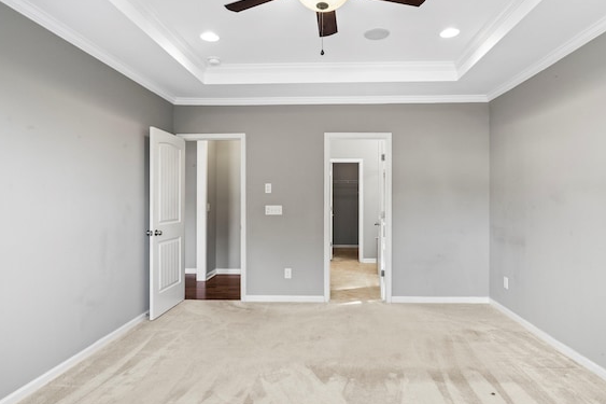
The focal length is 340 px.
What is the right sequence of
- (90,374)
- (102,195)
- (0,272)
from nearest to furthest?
(0,272) → (90,374) → (102,195)

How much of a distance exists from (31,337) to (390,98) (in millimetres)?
3953

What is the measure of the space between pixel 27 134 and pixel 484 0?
10.5 ft

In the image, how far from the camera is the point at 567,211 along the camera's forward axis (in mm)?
2698

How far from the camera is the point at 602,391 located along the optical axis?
84.4 inches

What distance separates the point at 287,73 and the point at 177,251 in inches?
93.1

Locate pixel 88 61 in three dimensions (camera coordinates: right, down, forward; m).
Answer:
(-1.72, -1.12, 2.82)

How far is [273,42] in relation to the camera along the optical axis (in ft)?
10.1

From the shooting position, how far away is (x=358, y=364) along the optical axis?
256 cm

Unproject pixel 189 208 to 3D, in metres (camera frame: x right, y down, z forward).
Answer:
(-1.77, 0.10, 5.41)

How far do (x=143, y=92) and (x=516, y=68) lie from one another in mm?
3691

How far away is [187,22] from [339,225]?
6492 mm

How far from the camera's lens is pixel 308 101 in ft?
13.7

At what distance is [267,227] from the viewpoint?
422 cm

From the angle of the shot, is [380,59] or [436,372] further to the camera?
[380,59]

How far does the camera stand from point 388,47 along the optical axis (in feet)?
10.4

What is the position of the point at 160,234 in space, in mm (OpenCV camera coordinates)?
(-1493, 343, 3640)

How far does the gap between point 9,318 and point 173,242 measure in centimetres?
186

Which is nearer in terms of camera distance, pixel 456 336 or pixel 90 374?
pixel 90 374

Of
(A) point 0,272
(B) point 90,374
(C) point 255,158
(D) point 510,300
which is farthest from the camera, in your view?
(C) point 255,158

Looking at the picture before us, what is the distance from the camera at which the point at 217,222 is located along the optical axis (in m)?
5.63

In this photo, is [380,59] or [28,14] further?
[380,59]

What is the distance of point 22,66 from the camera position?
2.22 m
